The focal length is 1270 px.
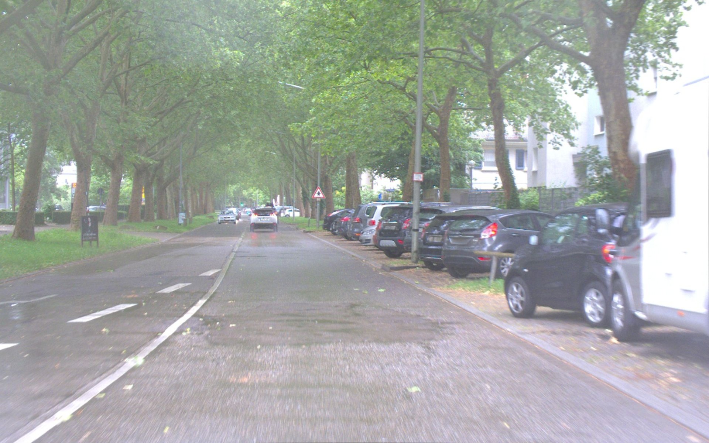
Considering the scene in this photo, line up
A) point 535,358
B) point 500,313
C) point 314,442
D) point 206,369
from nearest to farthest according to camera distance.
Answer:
point 314,442 < point 206,369 < point 535,358 < point 500,313

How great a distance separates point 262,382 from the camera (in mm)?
11474

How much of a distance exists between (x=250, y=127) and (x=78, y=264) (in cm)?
4089

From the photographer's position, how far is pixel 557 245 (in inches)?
670

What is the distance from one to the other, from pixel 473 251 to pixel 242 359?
44.1 ft

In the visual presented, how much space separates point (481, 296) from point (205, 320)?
6.05 m

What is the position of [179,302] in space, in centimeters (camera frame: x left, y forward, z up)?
(287, 2099, -142)

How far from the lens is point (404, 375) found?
1179 centimetres

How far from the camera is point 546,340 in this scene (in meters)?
14.8

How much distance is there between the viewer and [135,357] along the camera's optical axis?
1339 centimetres

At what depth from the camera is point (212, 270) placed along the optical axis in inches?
1260

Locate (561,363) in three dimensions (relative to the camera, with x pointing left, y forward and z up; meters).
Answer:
(-2.05, 12.42, -1.43)

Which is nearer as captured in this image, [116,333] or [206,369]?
[206,369]

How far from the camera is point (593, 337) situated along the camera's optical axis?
15244 millimetres

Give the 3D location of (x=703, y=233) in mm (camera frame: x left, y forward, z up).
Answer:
(-3161, 11380, -152)

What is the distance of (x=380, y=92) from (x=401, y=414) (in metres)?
49.2

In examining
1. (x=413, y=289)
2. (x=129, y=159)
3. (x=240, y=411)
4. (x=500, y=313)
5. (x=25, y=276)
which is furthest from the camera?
(x=129, y=159)

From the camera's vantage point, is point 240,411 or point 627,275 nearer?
point 240,411

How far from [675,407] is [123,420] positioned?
425 cm

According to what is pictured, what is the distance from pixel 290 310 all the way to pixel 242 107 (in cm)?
5322

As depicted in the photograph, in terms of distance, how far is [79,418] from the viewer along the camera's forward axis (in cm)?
928

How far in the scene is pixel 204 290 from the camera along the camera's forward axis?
24.1 m

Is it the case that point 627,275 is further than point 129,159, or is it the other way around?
point 129,159
